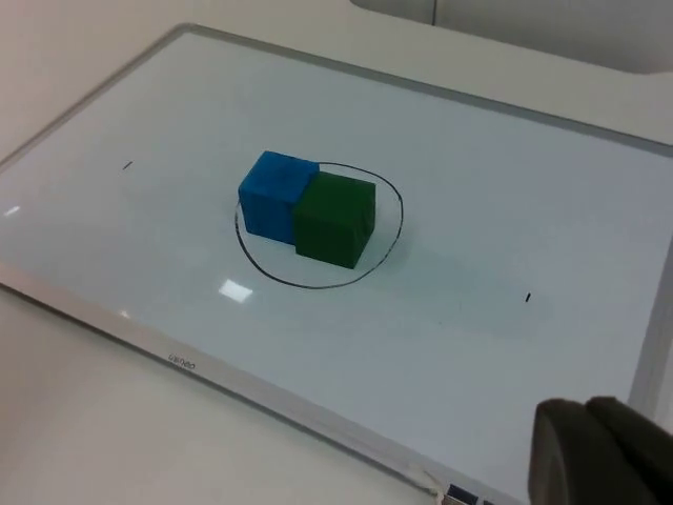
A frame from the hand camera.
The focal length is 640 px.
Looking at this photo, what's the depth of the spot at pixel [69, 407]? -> 17.0 inches
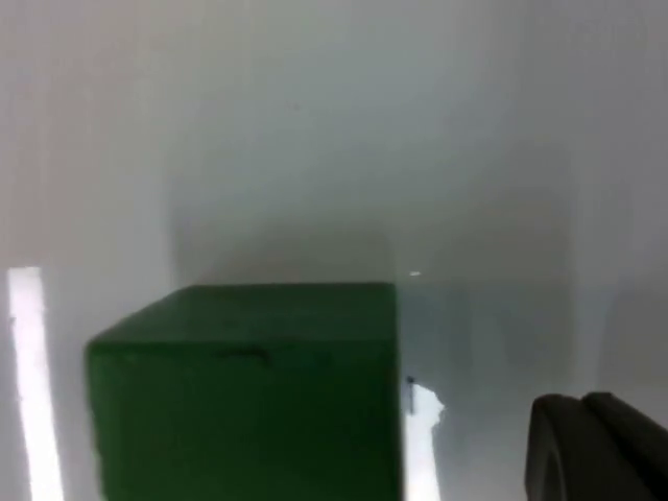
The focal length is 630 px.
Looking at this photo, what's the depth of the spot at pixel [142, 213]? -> 5.9 inches
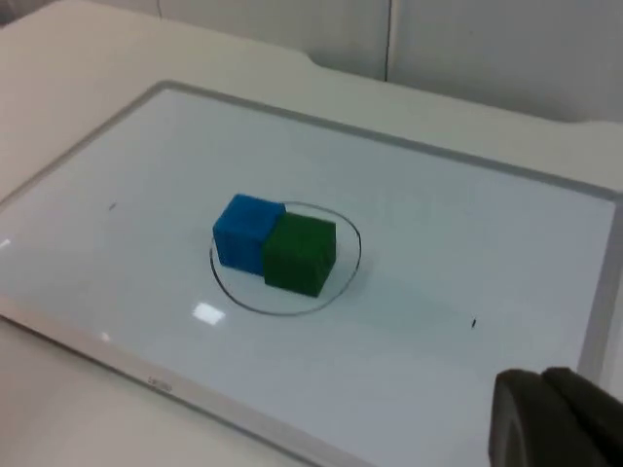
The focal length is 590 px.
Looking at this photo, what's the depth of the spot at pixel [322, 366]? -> 18.0 inches
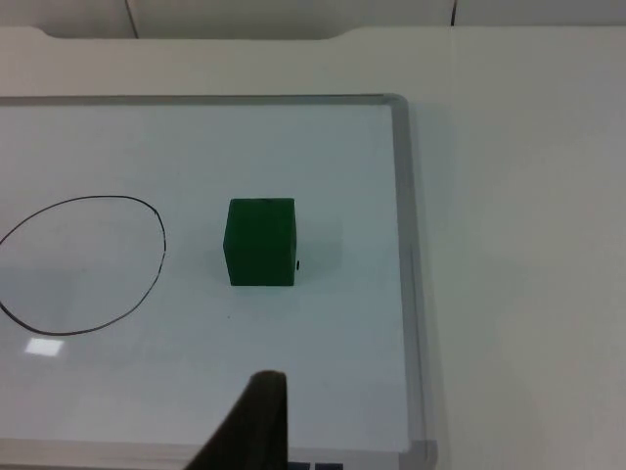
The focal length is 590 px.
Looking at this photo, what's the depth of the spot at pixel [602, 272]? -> 18.0 inches
